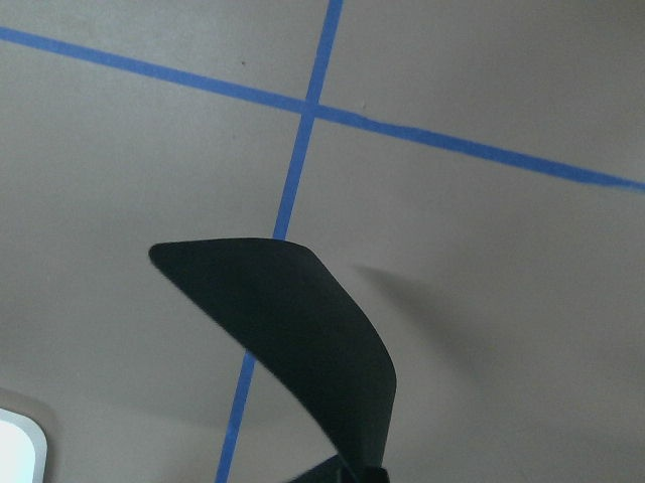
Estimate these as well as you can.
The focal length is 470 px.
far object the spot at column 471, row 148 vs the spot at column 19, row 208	The spot at column 19, row 208
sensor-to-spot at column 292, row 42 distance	34 cm
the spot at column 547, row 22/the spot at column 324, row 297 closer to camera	The spot at column 324, row 297
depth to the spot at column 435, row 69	32 cm
